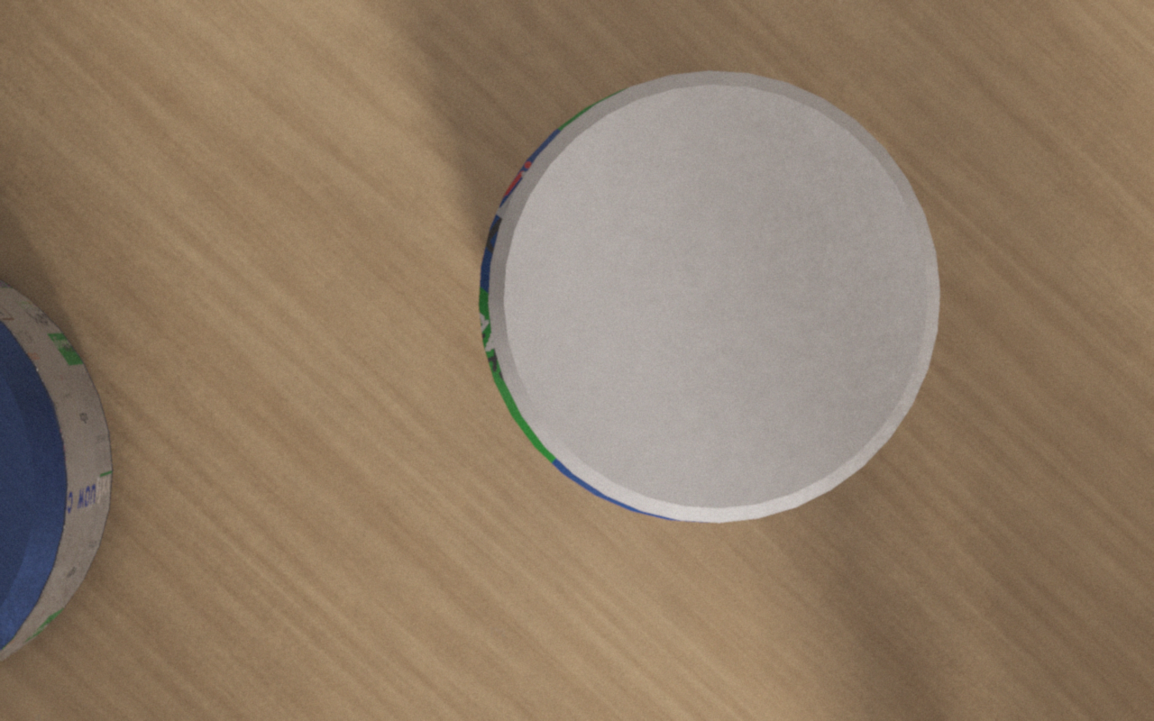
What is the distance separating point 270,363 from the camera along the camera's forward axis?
0.976 ft

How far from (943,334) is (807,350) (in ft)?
0.40

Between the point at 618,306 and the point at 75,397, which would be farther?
the point at 75,397

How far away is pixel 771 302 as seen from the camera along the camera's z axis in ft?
0.61

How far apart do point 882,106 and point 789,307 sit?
0.406 ft

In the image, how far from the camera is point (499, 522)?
298mm

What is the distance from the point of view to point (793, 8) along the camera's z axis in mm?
296

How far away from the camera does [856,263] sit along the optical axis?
0.18 metres

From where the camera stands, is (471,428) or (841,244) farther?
(471,428)

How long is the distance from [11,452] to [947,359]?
175 mm

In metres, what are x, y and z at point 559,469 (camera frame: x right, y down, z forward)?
(-0.002, 0.015, 0.206)

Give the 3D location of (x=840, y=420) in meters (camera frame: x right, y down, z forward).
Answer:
(0.032, 0.007, 0.186)

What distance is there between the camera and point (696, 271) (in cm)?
18.5

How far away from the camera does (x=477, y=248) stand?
0.30m

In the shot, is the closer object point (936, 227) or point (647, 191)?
point (647, 191)

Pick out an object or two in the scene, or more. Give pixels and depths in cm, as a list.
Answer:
- jar (709, 297): 18.5 cm

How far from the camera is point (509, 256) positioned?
0.18 meters

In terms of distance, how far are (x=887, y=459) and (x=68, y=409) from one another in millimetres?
155
